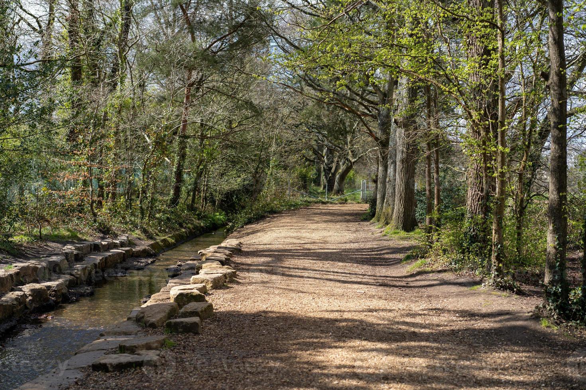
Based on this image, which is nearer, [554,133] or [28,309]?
[554,133]

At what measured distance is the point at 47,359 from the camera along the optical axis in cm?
497

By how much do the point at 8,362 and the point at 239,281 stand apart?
344 cm

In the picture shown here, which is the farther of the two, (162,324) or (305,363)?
(162,324)

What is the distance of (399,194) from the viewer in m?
12.7

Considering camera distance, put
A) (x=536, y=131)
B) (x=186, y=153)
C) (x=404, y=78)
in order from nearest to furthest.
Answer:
(x=536, y=131)
(x=404, y=78)
(x=186, y=153)

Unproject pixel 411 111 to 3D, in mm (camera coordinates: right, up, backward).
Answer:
(2181, 1541, -8469)

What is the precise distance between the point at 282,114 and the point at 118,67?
9022 millimetres

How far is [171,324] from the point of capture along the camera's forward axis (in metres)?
4.86

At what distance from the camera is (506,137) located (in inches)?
273

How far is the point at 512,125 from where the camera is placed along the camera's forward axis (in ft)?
21.6

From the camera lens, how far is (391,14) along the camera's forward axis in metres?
8.56

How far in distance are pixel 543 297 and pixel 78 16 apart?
40.1ft

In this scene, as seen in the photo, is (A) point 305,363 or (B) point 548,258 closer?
(A) point 305,363

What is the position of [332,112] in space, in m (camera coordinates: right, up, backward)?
(2.26, 4.70, -26.11)

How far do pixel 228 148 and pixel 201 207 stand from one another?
2999 mm

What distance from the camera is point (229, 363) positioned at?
4000 mm

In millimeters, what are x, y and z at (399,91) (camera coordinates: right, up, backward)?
(2699, 2618, -11617)

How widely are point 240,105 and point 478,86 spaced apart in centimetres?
1025

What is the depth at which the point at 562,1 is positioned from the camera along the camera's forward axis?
16.9 feet

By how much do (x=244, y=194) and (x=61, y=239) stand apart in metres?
11.9

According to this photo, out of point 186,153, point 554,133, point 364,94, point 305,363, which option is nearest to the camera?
point 305,363

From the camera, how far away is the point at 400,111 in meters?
9.48
